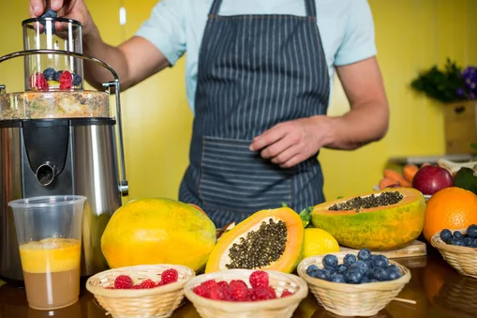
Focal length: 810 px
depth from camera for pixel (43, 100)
Pixel (43, 100) sits 1.19 m from the camera.
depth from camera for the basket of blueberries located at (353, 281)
The basket of blueberries located at (353, 281) sits 1.03 m from the camera.
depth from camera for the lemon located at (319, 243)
The lemon located at (319, 243) sits 1.20 m from the camera.
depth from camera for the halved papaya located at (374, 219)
The halved papaya located at (374, 219) sits 1.24 m from the camera.
